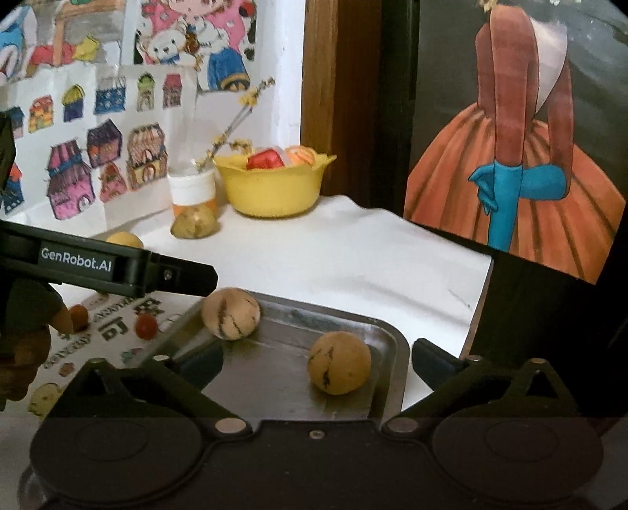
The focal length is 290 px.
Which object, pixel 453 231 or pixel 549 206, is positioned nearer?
pixel 549 206

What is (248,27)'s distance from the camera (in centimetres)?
42.3

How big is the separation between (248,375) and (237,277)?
152mm

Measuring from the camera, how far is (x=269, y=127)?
59.2cm

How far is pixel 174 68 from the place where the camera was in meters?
0.357

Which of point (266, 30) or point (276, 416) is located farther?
point (266, 30)

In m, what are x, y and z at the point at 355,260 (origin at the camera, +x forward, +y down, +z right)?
(0.388, -0.014, 0.050)

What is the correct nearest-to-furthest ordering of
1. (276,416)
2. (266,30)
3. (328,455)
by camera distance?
(328,455) → (276,416) → (266,30)

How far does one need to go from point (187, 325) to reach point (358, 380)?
161mm

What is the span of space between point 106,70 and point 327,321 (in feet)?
1.513

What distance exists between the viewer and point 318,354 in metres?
0.196

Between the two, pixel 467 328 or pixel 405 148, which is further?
pixel 405 148

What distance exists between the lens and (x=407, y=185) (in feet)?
2.372

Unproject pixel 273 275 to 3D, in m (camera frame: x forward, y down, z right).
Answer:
(0.350, 0.005, -0.052)

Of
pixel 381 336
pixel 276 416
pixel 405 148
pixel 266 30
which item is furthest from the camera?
pixel 405 148

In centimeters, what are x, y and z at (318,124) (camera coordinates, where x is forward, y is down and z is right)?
(55.2, -30.1, 0.4)

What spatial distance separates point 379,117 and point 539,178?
1.415ft

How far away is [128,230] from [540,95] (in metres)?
0.880

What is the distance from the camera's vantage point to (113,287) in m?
0.102

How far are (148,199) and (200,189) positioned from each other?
96 mm

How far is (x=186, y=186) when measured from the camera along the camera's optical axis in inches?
16.39

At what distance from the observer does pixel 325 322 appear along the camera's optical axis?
263 mm

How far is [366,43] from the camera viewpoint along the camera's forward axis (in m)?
0.521
